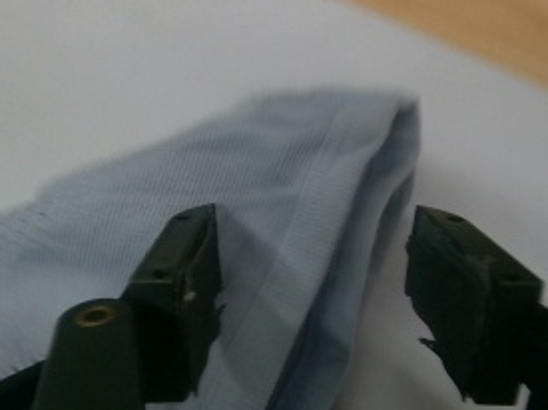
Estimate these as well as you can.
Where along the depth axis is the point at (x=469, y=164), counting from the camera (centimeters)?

16.4 cm

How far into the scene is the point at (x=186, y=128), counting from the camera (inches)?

7.3 in

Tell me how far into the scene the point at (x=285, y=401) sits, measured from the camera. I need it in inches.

3.9 in

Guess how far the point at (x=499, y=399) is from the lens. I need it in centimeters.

7.2 cm

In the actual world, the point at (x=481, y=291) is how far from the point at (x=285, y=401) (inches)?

2.1 in

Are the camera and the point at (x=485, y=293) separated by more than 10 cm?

No

